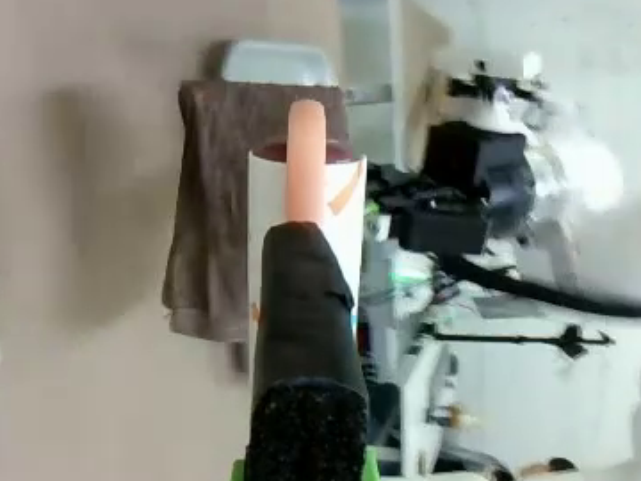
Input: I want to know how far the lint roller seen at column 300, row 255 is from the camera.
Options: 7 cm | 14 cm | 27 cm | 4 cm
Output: 14 cm
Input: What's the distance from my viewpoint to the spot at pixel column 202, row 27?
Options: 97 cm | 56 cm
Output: 56 cm
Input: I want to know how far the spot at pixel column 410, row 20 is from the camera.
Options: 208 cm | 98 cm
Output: 208 cm
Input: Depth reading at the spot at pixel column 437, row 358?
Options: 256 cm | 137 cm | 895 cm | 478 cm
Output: 256 cm
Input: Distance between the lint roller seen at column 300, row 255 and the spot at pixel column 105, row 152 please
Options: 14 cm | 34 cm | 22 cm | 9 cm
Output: 34 cm
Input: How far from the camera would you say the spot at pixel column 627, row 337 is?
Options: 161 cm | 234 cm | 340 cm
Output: 340 cm
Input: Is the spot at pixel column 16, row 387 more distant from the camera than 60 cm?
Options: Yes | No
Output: No
